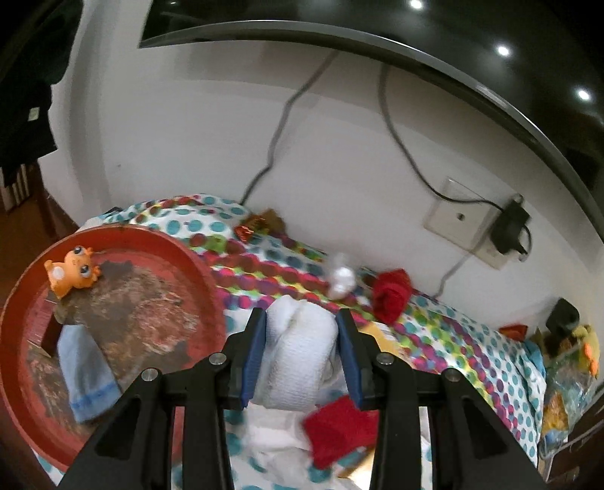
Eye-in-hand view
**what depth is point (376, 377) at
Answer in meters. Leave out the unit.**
0.071

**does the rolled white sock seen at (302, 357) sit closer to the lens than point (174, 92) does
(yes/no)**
Yes

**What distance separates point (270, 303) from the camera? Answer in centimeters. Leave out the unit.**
28.5

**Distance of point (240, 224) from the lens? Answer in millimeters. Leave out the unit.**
360

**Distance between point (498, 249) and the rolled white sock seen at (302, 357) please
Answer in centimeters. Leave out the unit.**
30.7

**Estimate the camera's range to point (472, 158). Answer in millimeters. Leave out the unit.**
231

